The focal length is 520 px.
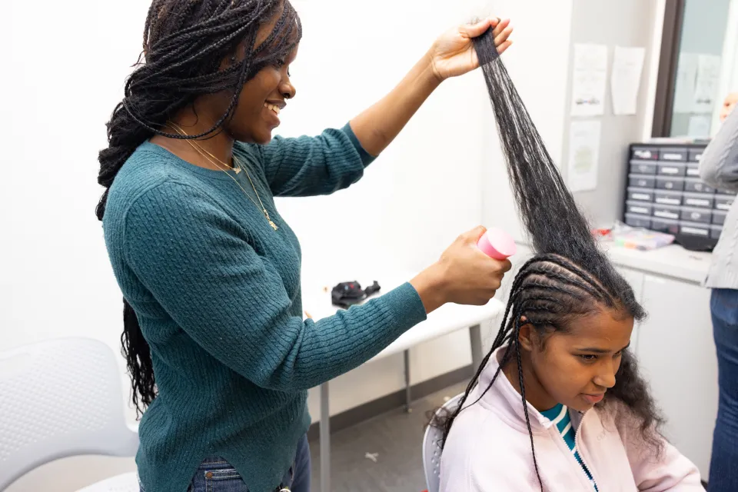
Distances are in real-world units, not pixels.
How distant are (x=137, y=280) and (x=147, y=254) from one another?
0.23 feet

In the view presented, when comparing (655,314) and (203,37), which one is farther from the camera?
(655,314)

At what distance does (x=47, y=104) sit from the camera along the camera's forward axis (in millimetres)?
1529

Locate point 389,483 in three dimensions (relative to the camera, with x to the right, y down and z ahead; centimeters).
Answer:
(8, 94, 205)

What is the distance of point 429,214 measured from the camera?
7.93ft

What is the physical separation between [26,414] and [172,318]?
2.70 feet

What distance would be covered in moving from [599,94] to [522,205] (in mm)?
1577

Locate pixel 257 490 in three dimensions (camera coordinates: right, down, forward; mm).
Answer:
(-187, 407, 863)

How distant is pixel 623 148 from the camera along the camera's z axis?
2.43 meters

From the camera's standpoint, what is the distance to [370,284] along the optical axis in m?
2.04

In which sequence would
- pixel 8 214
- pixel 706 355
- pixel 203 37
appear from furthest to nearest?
pixel 706 355 → pixel 8 214 → pixel 203 37

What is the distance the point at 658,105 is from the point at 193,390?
2519 millimetres

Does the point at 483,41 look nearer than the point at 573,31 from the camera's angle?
Yes

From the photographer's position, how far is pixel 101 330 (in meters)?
1.75

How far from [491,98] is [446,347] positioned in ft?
6.20

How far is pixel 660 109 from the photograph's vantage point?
2475mm

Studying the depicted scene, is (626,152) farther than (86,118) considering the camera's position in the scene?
Yes

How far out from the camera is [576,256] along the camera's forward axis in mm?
917

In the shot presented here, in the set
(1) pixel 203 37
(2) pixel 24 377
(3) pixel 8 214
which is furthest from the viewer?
(3) pixel 8 214

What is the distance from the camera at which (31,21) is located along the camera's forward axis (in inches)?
57.6

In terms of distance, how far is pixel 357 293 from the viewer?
182 centimetres

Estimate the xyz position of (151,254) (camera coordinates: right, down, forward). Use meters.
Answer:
(-0.28, 0.01, 0.67)

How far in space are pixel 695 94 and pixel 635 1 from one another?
52 cm
